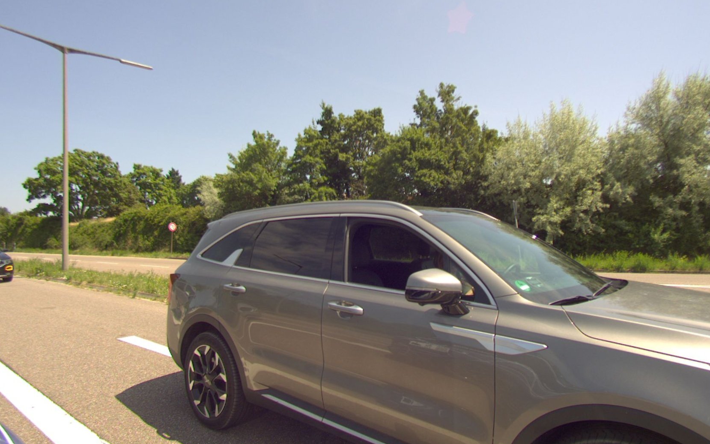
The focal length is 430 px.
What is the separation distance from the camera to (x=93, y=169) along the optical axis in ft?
185

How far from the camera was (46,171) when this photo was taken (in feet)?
176

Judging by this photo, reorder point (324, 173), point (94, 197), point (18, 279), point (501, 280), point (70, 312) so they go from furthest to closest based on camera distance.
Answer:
point (94, 197)
point (324, 173)
point (18, 279)
point (70, 312)
point (501, 280)

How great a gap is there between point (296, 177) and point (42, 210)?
43011 millimetres

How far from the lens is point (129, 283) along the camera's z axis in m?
11.8

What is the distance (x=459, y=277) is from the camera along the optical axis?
3.18 meters

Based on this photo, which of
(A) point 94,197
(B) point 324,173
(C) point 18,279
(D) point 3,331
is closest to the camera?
(D) point 3,331

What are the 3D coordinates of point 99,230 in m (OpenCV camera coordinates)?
(-28.93, 0.95, 48.09)

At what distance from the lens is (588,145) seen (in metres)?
20.7

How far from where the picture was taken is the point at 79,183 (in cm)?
5479

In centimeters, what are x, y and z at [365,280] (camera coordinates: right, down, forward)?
(11, 56, 420)

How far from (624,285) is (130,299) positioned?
10735 millimetres

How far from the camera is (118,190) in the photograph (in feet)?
203

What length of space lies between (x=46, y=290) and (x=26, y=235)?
64601mm

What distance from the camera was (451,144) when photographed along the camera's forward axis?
24.6 meters

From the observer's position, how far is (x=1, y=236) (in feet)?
229

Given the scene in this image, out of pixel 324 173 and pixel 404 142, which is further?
pixel 324 173

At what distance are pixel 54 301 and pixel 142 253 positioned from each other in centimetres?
3154

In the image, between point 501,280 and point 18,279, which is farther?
point 18,279

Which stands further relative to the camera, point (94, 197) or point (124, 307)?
point (94, 197)

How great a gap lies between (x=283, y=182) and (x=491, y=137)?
15530 millimetres

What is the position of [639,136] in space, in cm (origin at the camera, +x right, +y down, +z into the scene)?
(1368, -396, 2077)

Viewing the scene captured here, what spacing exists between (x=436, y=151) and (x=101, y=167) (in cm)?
5048
